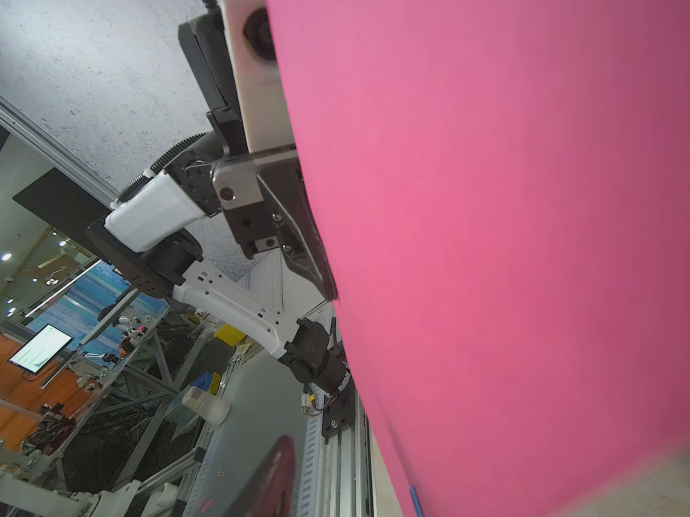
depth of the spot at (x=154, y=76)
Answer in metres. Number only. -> 0.592
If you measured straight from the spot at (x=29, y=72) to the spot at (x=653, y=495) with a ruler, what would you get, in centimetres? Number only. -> 103.8
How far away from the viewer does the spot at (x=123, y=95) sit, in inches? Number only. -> 24.0
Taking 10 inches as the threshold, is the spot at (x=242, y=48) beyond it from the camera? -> Nope.
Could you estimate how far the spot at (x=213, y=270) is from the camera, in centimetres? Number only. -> 46.4
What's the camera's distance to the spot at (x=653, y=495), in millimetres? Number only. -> 211
